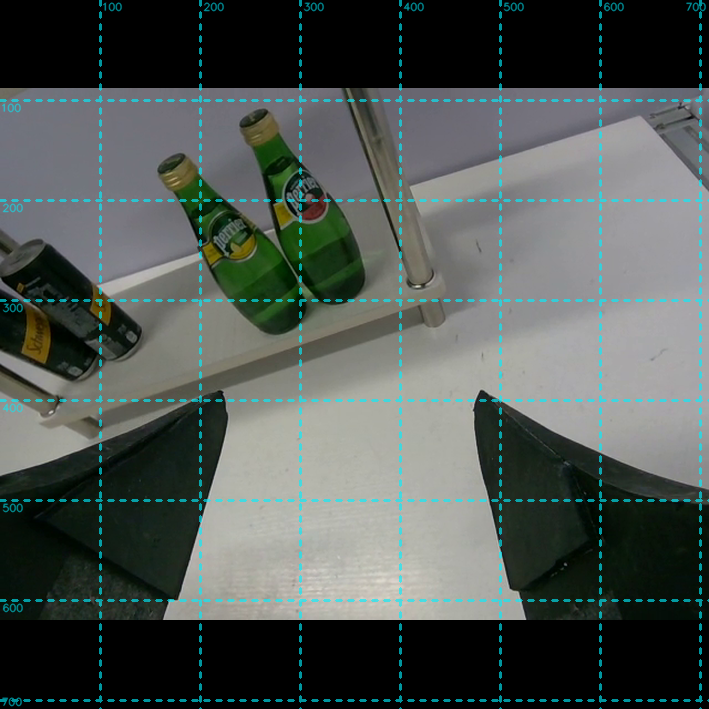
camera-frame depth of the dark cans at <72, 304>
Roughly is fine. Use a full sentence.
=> In this image, the depth of the dark cans at <72, 304> is roughly 45 centimetres.
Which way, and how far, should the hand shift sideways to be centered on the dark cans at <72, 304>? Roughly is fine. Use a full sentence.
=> The side-to-side move that centers the gripper on the dark cans at <72, 304> is 30 centimetres to the left.
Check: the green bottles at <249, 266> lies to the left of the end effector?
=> Yes.
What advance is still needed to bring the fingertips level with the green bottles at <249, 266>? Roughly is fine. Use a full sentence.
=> Moving straight along its axis, the tool tip reaches the level of the green bottles at <249, 266> after 22 centimetres.
